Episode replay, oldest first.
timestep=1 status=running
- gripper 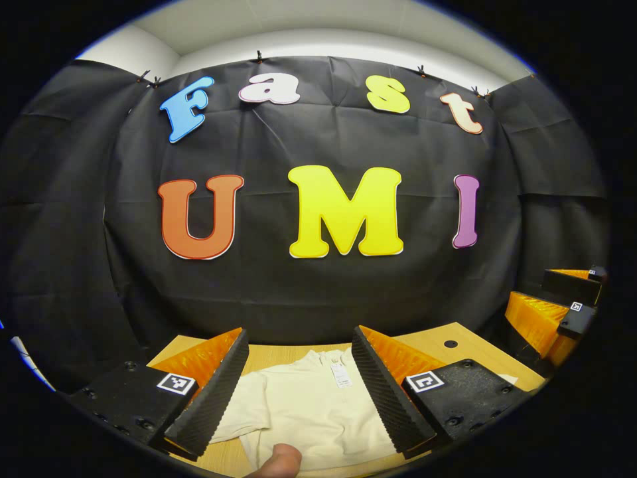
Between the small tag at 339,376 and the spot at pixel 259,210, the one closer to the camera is the small tag at 339,376.
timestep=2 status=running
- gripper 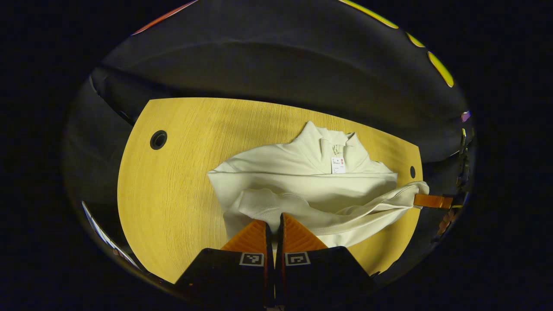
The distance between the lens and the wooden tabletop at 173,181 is 25 cm.
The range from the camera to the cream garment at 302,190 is 25 cm.
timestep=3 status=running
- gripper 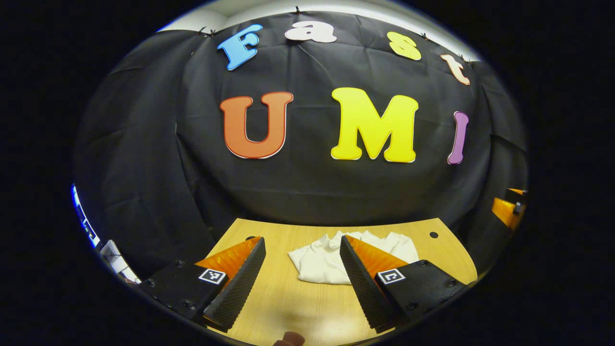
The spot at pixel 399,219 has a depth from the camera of 68 cm.
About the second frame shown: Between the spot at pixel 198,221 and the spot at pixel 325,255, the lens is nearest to the spot at pixel 325,255.
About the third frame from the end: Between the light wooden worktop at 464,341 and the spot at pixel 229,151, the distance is 107 cm.
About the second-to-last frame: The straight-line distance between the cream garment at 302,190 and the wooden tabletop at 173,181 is 28 cm.
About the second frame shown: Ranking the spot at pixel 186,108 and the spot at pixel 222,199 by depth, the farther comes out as the spot at pixel 186,108.
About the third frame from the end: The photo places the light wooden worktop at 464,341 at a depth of 53 cm.
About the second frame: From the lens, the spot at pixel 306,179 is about 26 cm away.
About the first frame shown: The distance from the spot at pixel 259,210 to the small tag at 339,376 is 57 cm.
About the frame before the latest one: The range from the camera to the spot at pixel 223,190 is 23 cm.
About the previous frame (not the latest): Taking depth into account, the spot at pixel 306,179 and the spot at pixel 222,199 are 17 cm apart.
